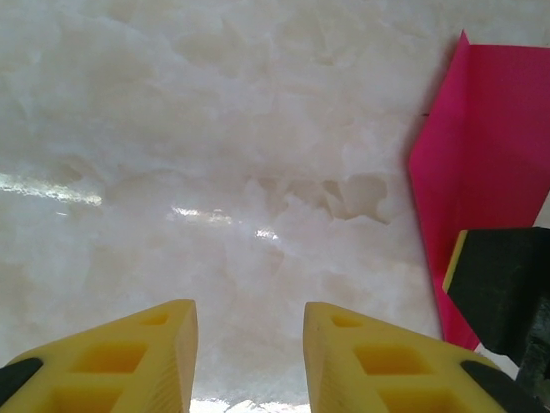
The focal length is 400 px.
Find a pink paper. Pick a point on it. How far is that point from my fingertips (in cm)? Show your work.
Where the fingertips would meet: pixel (251, 319), depth ~ 9.4 cm
Pink paper: pixel (493, 143), depth ~ 22.8 cm
Ahead = object depth - fingertip depth = 22.8 - 9.4 = 13.4 cm
Right of the fingertips ~ 14.3 cm
Down from the fingertips ~ -5.4 cm
Total distance = sqrt(ahead**2 + right**2 + down**2) = sqrt(13.4**2 + 14.3**2 + (-5.4)**2) = 20.3 cm
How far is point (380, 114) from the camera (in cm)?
22.5
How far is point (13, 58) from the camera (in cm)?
17.7
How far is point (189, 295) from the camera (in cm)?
19.3
